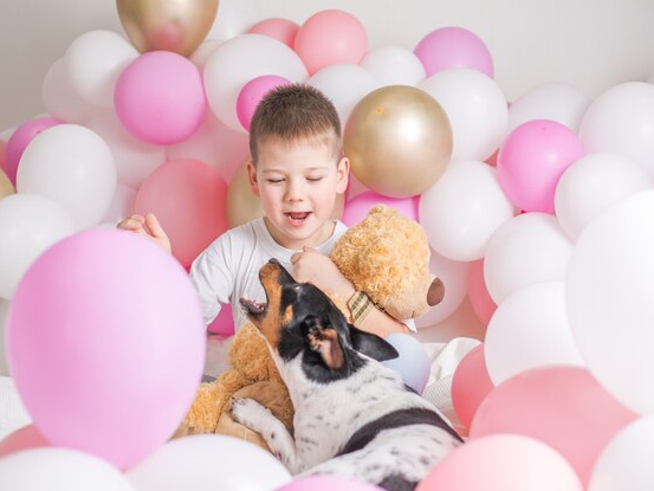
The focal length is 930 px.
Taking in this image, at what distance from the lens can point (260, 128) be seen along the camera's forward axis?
2.36m

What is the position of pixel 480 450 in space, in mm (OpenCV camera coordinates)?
(194, 259, 1170)

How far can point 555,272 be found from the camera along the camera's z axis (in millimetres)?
2766

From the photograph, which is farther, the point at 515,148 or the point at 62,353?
the point at 515,148

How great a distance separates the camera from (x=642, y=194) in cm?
126

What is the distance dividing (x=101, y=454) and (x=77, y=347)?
0.47 ft

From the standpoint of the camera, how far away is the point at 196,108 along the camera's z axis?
9.95 feet

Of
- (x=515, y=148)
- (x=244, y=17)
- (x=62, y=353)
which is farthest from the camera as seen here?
(x=244, y=17)

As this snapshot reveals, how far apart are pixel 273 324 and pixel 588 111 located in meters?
1.61

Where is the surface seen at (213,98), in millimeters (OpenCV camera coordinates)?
(-369, -476, 3009)

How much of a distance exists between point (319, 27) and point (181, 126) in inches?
23.6

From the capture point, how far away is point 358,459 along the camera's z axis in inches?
59.9

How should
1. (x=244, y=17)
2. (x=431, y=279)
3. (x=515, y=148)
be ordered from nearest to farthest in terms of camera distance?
(x=431, y=279) → (x=515, y=148) → (x=244, y=17)

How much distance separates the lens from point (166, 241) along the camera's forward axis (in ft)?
6.94

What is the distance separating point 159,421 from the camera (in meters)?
1.16

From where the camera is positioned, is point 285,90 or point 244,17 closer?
point 285,90

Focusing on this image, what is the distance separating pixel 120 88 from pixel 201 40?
382 millimetres

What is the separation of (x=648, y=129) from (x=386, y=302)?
4.03ft

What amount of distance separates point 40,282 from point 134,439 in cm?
22

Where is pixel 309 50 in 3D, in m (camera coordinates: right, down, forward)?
(-0.06, -0.68, 3.20)

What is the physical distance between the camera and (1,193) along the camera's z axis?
2822 millimetres

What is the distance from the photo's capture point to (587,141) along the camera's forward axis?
9.81 feet
